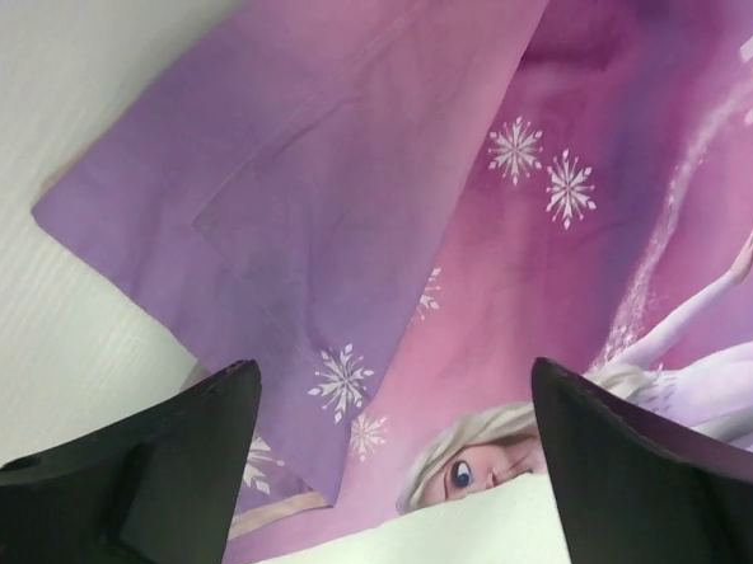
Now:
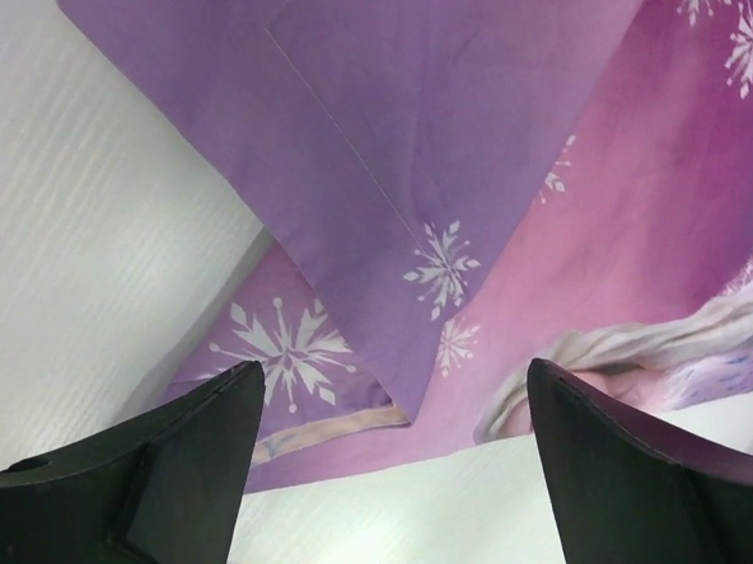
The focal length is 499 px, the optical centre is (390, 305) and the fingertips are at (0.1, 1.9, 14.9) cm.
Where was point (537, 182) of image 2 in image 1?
[411, 307]
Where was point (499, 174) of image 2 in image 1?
[378, 306]
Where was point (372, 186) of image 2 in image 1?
[277, 328]
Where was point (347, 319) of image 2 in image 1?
[267, 428]
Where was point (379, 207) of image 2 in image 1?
[283, 344]
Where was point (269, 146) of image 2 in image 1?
[197, 304]
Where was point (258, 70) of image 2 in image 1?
[186, 253]
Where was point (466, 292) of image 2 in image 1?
[365, 395]
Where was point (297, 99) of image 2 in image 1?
[216, 271]
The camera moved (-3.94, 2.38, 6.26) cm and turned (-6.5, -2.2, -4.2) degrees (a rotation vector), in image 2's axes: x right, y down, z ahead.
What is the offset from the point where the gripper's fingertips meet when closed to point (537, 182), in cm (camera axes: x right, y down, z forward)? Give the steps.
Match in image 1: (411, 307)
Lens distortion: small
Corrected for the turn = (411, 307) rotated by (6.5, 2.2, 4.2) degrees = (432, 252)
Shift in x = 432 - 537 = -105 px
Pixels from centre = 432 - 390 = 42 px
Depth = (focal length × move right - pixels from centre × move ahead) / shift = (499 × (-3.94) - 42 × 6.26) / (-105) = (-1966.06 - 262.92) / (-105) = -2228.98 / (-105) = 21.2 cm
Right of the camera = (x - centre x) × depth / focal length = (537 - 390) × 21.2 / 499 = 6.2 cm
Down from the camera = (y - centre y) × depth / focal length = (182 - 305) × 21.2 / 499 = -5.2 cm
Offset = (right, down, depth) - fingertips = (6.2, -5.2, 21.2) - (0.1, 1.9, 14.9) = (6.1, -7.1, 6.3) cm
Would the fingertips close on that exact spot? no
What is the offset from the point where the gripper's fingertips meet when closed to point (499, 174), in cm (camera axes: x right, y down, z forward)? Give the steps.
Match in image 1: (378, 306)
Lens distortion: small
Corrected for the turn = (378, 306) rotated by (6.5, 2.2, 4.2) degrees = (399, 249)
Shift in x = 399 - 499 = -100 px
Pixels from centre = 399 - 390 = 9 px
Depth = (focal length × move right - pixels from centre × move ahead) / shift = (499 × (-3.94) - 9 × 6.26) / (-100) = (-1966.06 - 56.34) / (-100) = -2022.4 / (-100) = 20.2 cm
Right of the camera = (x - centre x) × depth / focal length = (499 - 390) × 20.2 / 499 = 4.4 cm
Down from the camera = (y - centre y) × depth / focal length = (174 - 305) × 20.2 / 499 = -5.3 cm
Offset = (right, down, depth) - fingertips = (4.4, -5.3, 20.2) - (0.1, 1.9, 14.9) = (4.3, -7.2, 5.3) cm
Would the fingertips close on that exact spot? no
